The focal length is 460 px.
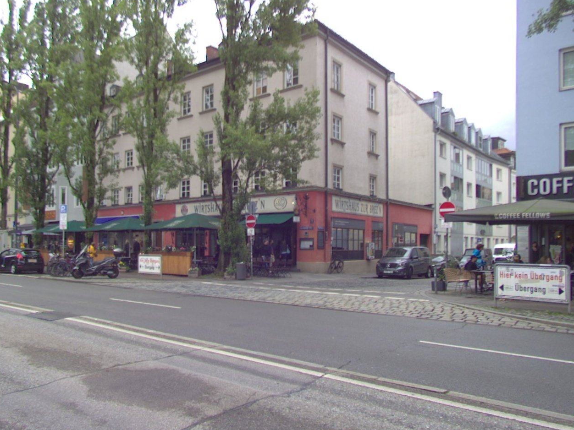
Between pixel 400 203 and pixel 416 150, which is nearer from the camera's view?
pixel 400 203

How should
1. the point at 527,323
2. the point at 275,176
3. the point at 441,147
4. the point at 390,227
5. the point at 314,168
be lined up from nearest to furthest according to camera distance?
the point at 527,323, the point at 275,176, the point at 314,168, the point at 390,227, the point at 441,147

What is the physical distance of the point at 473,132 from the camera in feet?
173

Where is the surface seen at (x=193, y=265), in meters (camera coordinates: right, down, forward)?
(-4.48, 2.37, 21.48)

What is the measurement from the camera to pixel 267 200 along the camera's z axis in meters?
27.8

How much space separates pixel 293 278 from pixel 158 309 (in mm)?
12507

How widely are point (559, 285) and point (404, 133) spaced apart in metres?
33.7

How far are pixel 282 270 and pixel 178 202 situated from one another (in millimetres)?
13190

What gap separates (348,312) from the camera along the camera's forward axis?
11198 millimetres

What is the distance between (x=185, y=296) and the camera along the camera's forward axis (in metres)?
14.4

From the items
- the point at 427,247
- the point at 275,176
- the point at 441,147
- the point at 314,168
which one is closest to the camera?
the point at 275,176

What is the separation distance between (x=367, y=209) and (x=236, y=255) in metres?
12.3

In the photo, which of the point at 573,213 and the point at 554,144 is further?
the point at 554,144

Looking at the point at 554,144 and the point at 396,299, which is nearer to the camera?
the point at 396,299

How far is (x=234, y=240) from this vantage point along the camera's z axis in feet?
69.8

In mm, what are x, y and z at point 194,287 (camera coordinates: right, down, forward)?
(-3466, 2638, 16716)

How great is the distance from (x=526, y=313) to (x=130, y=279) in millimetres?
16135

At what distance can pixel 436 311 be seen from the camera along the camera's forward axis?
11196 millimetres

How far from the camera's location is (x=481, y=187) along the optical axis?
175ft

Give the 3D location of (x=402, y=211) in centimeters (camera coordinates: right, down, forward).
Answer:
(870, -24, 3578)

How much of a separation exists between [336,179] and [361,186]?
9.61 feet

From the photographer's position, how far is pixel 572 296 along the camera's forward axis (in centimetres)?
1030

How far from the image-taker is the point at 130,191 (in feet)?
120
